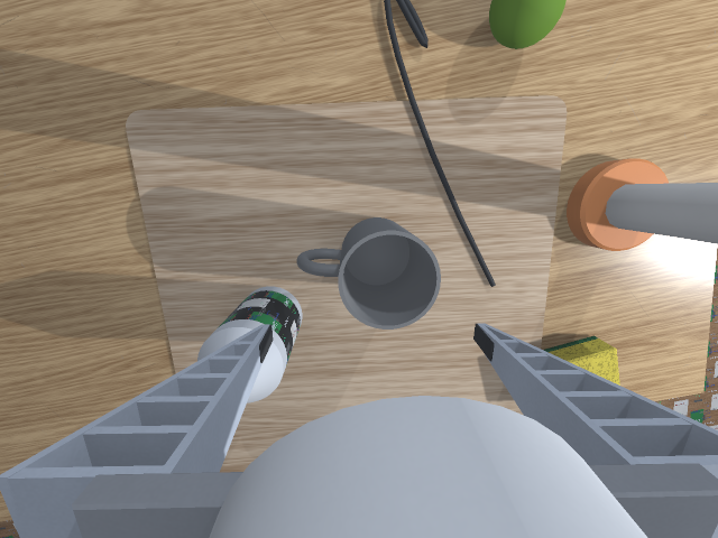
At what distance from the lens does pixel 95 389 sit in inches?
14.31

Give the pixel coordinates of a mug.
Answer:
[380,274]

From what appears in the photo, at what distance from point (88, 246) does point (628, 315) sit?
594mm

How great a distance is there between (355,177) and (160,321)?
26.1cm

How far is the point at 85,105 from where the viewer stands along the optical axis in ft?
0.96

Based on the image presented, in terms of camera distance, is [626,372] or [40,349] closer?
[40,349]

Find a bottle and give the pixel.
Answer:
[251, 315]

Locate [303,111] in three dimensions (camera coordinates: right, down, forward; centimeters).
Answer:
(-5.2, -14.8, 29.7)

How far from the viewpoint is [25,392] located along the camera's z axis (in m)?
0.36

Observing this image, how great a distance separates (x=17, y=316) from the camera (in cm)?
33.9

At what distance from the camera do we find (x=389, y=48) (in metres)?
0.29

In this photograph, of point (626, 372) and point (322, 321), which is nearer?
point (322, 321)

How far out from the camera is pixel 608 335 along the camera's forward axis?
1.208 ft

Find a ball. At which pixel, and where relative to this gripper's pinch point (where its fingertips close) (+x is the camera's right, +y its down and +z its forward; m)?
(523, 20), offset (0.122, -0.219, 0.120)

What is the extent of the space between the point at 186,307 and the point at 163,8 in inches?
10.93

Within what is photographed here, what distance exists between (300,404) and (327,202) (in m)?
0.24

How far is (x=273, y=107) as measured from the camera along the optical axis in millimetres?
295

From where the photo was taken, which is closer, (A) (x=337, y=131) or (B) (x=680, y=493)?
(B) (x=680, y=493)

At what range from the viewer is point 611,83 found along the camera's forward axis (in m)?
0.30

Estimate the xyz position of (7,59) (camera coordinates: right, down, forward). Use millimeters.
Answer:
(-314, -187, 282)
